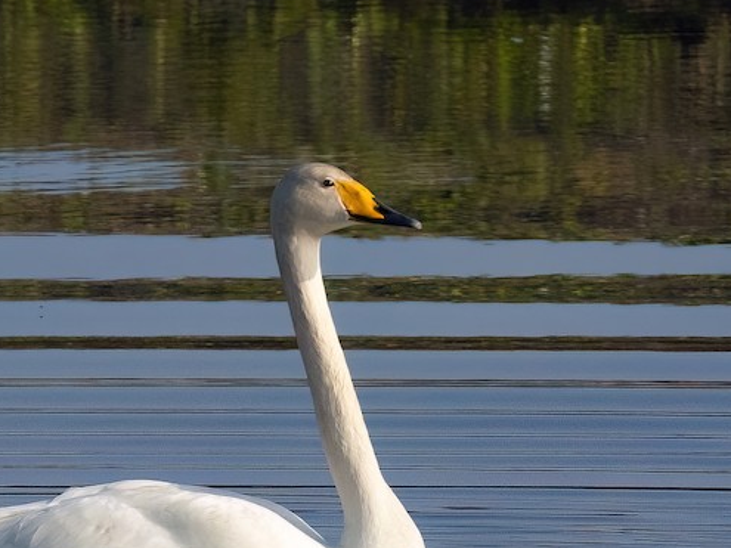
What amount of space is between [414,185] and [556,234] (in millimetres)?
2438

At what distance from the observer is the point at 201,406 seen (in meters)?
24.4

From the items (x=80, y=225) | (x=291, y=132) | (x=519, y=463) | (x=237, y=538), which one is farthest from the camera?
(x=291, y=132)

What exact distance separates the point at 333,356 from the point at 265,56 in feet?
68.0

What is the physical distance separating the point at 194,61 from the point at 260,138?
4636mm

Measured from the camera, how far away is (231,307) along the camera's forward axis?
27504 mm

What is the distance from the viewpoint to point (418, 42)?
138 feet

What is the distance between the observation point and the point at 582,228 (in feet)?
102

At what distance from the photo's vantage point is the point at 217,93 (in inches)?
1530

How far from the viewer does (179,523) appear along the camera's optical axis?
19.1 metres

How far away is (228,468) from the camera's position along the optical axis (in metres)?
23.1

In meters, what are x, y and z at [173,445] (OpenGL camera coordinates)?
(-0.65, -0.58, -23.47)

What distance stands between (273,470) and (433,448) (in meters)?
0.55

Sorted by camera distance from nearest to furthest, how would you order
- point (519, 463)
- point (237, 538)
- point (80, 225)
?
point (237, 538) < point (519, 463) < point (80, 225)

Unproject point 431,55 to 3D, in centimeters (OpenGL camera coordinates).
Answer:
(40, 130, -4121)

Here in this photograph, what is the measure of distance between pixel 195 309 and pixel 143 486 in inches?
319

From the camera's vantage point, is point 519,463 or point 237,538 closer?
point 237,538

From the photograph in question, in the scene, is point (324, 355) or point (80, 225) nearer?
point (324, 355)

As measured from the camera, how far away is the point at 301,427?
24.1 metres

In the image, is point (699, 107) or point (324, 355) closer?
point (324, 355)

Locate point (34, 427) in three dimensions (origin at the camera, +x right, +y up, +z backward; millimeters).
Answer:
(-1135, -527, -23715)

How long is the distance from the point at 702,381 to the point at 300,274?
4.49 meters

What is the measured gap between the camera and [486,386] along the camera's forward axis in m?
24.6
